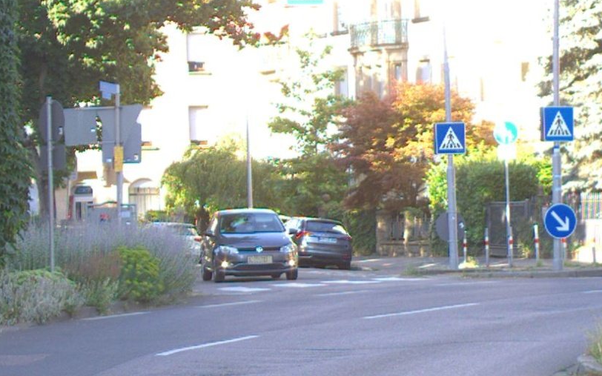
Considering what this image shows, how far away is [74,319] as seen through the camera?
32114 millimetres

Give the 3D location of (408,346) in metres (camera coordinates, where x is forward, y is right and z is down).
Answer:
(25.04, 1.07, 1.56)

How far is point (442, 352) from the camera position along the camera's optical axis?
2408cm

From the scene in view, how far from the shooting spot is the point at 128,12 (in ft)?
179

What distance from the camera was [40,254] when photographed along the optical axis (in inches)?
1292

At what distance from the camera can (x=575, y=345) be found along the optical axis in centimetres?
2450

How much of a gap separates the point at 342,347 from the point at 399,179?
5419cm

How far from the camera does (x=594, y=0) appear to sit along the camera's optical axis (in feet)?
207

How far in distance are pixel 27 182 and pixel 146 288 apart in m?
3.13

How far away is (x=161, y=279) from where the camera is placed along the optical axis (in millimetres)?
35392

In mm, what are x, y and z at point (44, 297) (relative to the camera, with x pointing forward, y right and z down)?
(31834, -3218, 1357)

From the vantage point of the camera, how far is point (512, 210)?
231 ft

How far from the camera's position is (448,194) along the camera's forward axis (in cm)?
7873

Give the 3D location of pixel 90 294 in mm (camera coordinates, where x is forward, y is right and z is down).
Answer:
(32650, -2705, 1354)
